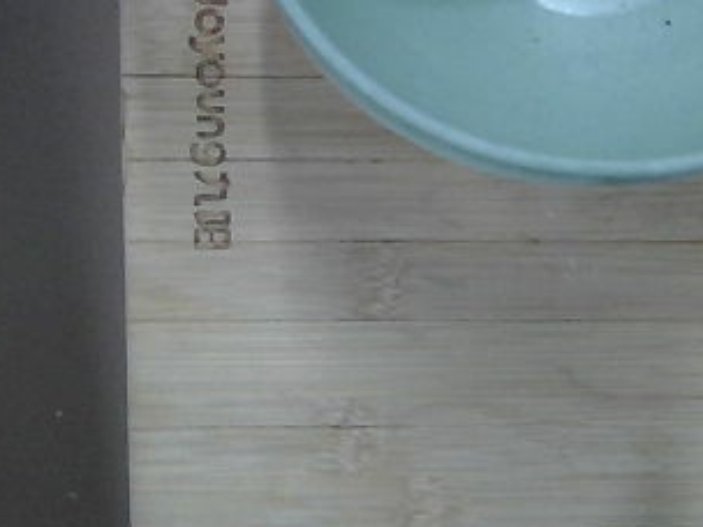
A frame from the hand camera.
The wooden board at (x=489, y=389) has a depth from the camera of 0.304 metres.
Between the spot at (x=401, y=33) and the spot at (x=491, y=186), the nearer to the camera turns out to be the spot at (x=401, y=33).
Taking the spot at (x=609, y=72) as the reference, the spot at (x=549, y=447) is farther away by 0.089 metres.
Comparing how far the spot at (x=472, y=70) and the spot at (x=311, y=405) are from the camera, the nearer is the spot at (x=472, y=70).
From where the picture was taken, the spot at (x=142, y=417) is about 0.300 metres away.
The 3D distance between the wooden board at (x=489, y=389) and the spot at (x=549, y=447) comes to 0.024 metres.
